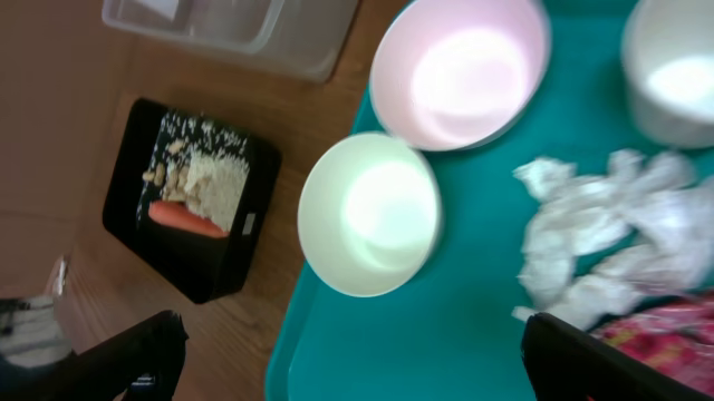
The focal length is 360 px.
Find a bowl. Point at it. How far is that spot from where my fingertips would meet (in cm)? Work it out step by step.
Where the fingertips would meet: pixel (353, 331), depth ≈ 9.5 cm
Bowl: pixel (370, 201), depth ≈ 30.8 cm
Ahead = object depth - fingertip depth = 30.8 - 9.5 = 21.3 cm
Right of the fingertips ≈ 1.5 cm
Down from the fingertips ≈ -3.3 cm
Distance = sqrt(ahead^2 + right^2 + down^2) = sqrt(21.3^2 + 1.5^2 + (-3.3)^2) = 21.6 cm
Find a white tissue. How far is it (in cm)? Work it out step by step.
Location: (596, 206)
Edges: (613, 154), (619, 315)
Apparent size = sqrt((619 - 613)^2 + (315 - 154)^2) = 161 px
Actual size ≈ 9.3 cm
Distance = focal length * actual size / apparent size = 360 * 9.3 / 161 = 20.8 cm
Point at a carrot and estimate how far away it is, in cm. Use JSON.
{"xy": [170, 213], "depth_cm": 43.7}
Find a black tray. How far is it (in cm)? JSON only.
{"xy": [202, 262], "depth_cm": 42.9}
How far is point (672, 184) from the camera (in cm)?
18.5
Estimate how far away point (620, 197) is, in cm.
19.7
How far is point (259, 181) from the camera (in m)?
0.361
